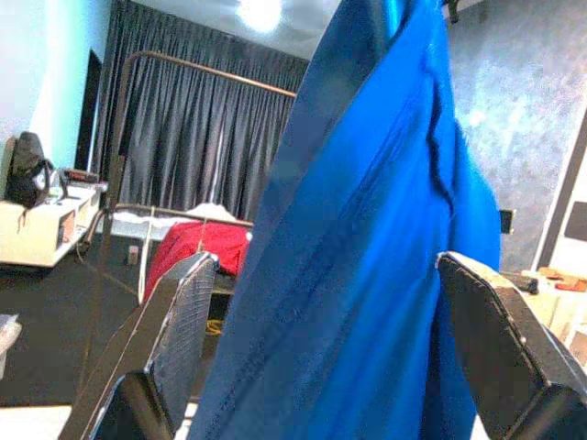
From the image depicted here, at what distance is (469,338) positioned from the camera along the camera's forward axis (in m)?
0.09

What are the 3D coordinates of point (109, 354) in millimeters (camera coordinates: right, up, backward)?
(-34, -25, -68)

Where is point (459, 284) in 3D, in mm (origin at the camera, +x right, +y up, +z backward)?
(43, -17, -96)

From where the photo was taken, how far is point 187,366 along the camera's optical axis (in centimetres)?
8.5

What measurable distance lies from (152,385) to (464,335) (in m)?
0.07

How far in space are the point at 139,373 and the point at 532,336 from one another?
0.07 m

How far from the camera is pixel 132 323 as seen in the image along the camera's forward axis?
0.08m

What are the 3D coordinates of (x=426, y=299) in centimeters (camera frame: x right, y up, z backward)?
(4.2, -2.6, -11.7)

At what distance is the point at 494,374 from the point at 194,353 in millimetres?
68

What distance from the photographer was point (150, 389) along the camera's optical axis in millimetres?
67

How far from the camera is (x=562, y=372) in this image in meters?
0.07

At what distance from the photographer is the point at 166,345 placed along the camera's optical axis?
73 millimetres

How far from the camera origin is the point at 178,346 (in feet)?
0.26

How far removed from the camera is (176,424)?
8.1cm

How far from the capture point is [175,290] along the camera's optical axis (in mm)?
83
